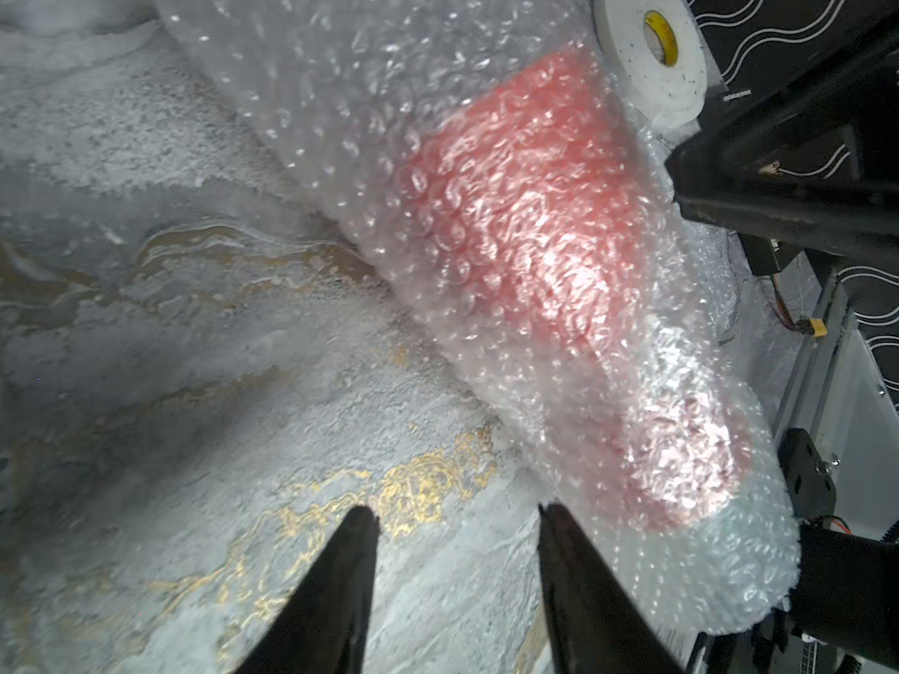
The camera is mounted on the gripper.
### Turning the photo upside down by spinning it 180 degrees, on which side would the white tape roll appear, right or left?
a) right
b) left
b

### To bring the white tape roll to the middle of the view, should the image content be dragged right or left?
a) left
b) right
a

